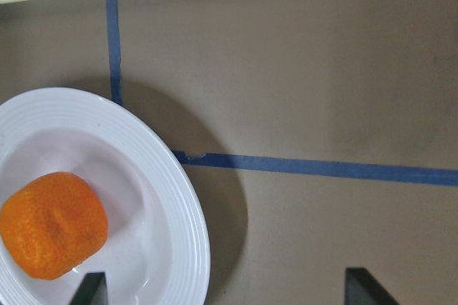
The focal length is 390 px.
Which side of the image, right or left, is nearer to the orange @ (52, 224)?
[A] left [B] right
A
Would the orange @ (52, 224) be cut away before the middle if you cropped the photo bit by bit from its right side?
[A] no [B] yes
A
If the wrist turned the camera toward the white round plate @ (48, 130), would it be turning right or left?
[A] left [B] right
A
